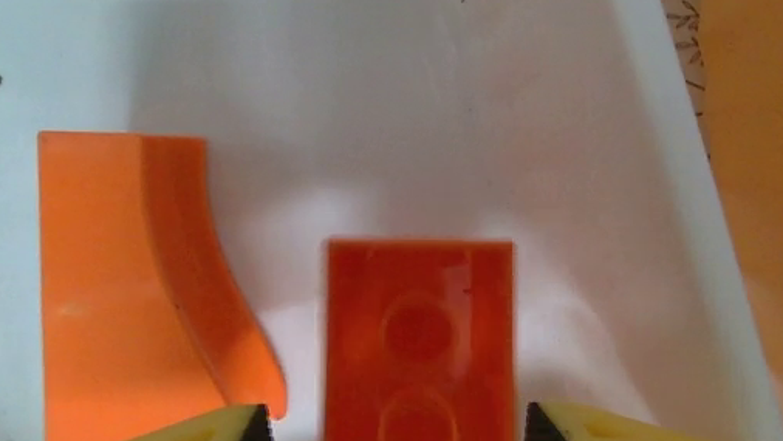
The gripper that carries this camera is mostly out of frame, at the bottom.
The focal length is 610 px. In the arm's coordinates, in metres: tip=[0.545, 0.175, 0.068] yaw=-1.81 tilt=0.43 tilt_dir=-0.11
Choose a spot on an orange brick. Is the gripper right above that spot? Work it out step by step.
Orange brick: at (421, 386)
Spot straight below the gripper: (405, 387)
Offset right in the image ≈ 0.003 m
Offset up in the image ≈ 0.000 m
Image right, in the arm's axes = (cos(yaw), sin(yaw)) = (cos(-1.81), sin(-1.81)) = (-0.237, -0.972)
Image up, in the arm's axes = (-sin(yaw), cos(yaw)) = (0.972, -0.237)
Move = offset right · image right + offset up · image up = 0.003 · (-0.237, -0.972) + 0.000 · (0.972, -0.237) = (-0.001, -0.003) m
Target = tip + move = (0.545, 0.175) + (-0.001, -0.003) = (0.544, 0.172) m
Distance to move = √((-0.001)² + (-0.003)²) = 0.003 m
Lined up (within 0.02 m)? 0.003 < 0.02, so yes
